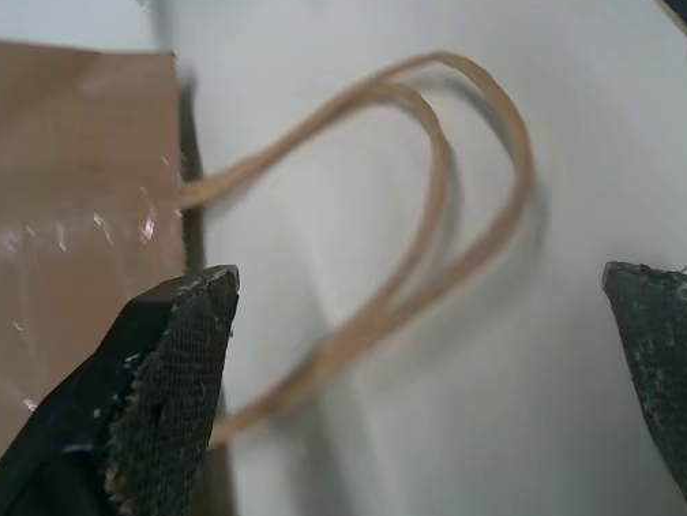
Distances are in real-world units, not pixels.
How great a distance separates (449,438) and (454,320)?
23 millimetres

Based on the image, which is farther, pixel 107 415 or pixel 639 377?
pixel 639 377

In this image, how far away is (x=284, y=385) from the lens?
122mm

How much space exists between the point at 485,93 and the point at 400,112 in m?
0.02

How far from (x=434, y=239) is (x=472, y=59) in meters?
0.05

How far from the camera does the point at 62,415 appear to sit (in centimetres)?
6.4

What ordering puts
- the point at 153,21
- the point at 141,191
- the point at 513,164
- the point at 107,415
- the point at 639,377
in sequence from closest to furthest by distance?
the point at 107,415
the point at 639,377
the point at 513,164
the point at 141,191
the point at 153,21

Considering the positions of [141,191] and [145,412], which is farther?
[141,191]

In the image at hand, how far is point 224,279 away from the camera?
0.10 meters

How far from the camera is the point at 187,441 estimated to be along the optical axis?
0.08 metres

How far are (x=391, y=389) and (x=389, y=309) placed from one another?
17 millimetres

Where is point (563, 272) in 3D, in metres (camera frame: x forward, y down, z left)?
(0.101, 0.003, -0.042)

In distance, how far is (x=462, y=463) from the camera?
0.334 feet

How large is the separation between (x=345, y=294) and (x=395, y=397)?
0.083 ft

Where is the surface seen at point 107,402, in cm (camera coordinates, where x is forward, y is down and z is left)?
(6.4, 1.6, 2.7)

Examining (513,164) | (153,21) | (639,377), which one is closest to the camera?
(639,377)

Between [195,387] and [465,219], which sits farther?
[465,219]

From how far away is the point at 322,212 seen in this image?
0.14 meters

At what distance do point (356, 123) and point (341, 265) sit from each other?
3.9 cm

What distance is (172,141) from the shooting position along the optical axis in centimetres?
16.4

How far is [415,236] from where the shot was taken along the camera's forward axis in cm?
11.9

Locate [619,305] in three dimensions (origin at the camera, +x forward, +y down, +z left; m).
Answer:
(0.091, 0.008, -0.048)

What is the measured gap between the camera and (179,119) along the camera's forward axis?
0.18 m
